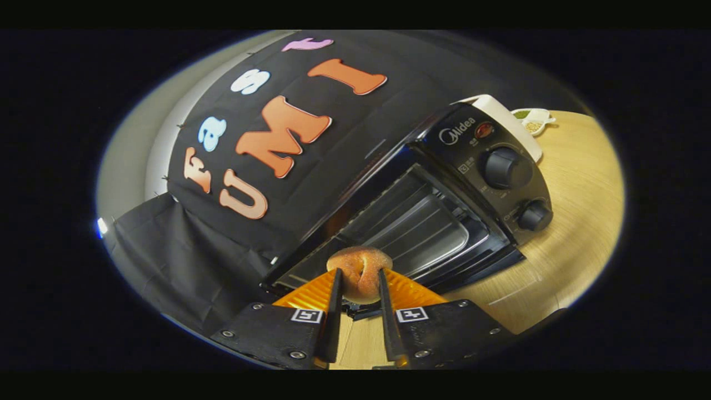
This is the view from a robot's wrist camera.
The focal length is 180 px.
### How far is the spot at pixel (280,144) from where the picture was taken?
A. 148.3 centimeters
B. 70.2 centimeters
B

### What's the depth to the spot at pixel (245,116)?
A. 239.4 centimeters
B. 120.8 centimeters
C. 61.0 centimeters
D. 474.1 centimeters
C

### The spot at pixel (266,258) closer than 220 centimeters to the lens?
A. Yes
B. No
A

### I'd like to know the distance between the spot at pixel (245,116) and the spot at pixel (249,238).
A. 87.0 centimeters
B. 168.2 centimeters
A

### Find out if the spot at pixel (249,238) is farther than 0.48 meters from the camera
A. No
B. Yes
B

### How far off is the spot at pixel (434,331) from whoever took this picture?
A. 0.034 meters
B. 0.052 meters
B

